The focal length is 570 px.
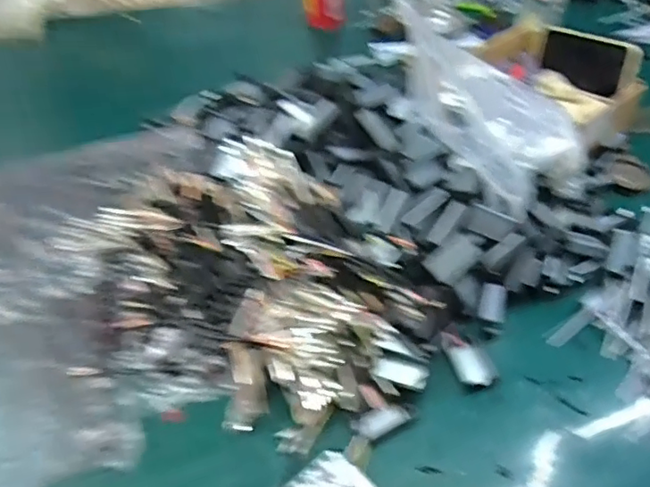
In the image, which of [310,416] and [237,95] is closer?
[310,416]

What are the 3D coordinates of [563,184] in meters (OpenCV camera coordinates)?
(0.283, -0.070, 0.634)

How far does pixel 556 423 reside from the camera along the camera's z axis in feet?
1.634

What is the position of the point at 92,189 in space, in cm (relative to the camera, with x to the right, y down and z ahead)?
(-22.1, -5.4, 61.6)

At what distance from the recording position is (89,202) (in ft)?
1.979

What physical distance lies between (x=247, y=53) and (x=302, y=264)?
0.874 meters

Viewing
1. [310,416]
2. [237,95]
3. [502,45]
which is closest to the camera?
[310,416]

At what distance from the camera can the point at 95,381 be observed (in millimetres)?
545

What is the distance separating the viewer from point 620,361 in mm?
526

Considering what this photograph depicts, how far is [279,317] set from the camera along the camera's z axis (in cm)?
50.5

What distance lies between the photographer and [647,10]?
1070mm

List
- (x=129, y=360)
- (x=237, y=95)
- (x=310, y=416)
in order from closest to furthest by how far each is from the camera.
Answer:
(x=310, y=416), (x=129, y=360), (x=237, y=95)

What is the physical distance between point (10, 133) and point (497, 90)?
110.3 cm

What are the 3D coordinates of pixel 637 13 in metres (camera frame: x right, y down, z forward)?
(0.644, -0.477, 1.067)

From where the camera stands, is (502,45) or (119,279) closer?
(119,279)

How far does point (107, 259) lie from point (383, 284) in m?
0.249

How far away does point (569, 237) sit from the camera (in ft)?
1.942

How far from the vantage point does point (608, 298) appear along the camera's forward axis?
22.56 inches

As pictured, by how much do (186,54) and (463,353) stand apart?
1113 mm

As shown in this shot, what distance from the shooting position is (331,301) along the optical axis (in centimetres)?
52.0

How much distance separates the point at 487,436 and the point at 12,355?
1.351 feet

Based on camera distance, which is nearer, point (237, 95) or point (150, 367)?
point (150, 367)

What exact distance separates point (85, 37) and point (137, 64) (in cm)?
12.4
